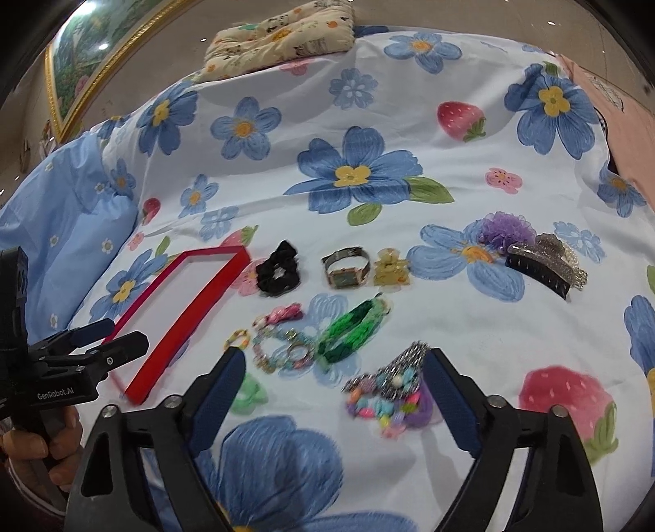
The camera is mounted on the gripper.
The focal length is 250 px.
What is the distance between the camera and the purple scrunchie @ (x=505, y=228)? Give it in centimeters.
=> 26.4 cm
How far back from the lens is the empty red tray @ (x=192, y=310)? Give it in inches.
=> 11.6 in
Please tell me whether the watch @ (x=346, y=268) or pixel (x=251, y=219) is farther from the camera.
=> pixel (x=251, y=219)
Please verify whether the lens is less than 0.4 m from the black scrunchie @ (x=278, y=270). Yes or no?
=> yes
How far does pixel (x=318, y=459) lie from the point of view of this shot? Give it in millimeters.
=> 143 mm
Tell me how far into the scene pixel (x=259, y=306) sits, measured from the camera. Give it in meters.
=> 0.295 m
